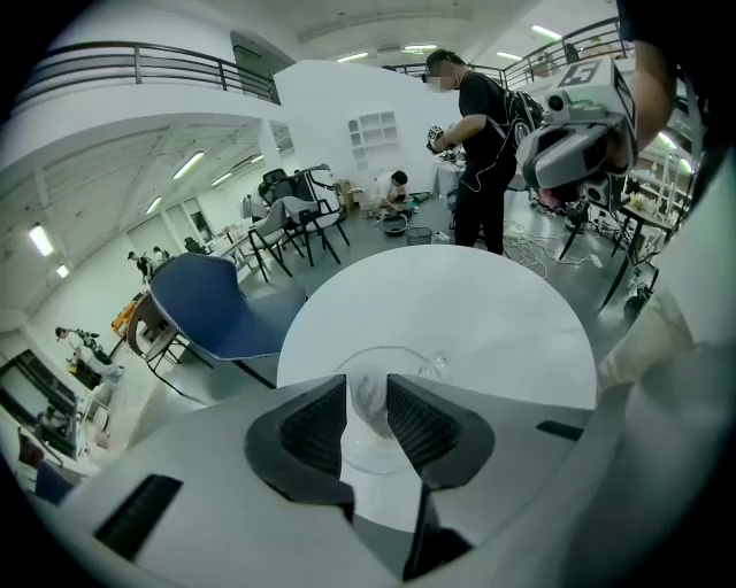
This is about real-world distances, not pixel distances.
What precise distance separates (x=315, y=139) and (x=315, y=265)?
3.408 metres

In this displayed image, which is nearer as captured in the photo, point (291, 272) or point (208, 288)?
point (208, 288)

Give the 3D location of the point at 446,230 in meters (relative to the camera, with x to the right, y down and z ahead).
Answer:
(1.112, -0.845, 2.280)

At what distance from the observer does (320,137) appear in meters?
3.181

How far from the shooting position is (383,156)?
334.9cm

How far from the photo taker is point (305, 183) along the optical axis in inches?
110.33

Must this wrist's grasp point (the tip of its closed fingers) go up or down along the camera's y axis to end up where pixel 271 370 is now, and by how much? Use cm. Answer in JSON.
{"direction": "down", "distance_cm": 57.7}

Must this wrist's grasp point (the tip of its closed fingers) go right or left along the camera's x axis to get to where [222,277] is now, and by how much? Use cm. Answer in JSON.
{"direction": "left", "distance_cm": 76.8}

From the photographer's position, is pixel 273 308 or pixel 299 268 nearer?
pixel 273 308

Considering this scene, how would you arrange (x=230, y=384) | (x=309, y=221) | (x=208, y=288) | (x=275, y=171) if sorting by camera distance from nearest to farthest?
(x=208, y=288) < (x=230, y=384) < (x=309, y=221) < (x=275, y=171)

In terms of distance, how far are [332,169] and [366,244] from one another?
106.30 inches

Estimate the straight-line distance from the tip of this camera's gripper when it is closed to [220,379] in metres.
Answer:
1.793

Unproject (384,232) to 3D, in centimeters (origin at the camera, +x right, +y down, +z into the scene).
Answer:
(24.7, -87.5, 258.1)

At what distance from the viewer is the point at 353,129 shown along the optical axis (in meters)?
3.016

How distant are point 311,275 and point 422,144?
3.691 m

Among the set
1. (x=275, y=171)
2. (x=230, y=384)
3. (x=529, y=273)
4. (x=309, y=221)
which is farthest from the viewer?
(x=275, y=171)

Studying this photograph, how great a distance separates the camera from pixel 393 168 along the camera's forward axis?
348.3 cm

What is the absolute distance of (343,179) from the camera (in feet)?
12.404

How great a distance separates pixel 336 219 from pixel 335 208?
1708 millimetres

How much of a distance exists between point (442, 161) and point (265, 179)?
11.401 feet

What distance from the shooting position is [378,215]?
3175 mm

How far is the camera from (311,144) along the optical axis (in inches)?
129.98

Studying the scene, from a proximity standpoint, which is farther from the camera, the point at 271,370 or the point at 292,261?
the point at 292,261

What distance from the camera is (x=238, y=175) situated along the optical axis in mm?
5029

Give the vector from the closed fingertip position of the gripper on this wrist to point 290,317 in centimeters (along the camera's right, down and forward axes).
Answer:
(-37.6, 7.9, 66.3)

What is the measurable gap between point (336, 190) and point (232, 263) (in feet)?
10.802

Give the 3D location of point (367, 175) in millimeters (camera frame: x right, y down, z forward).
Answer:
(-26, -2667, 3616)
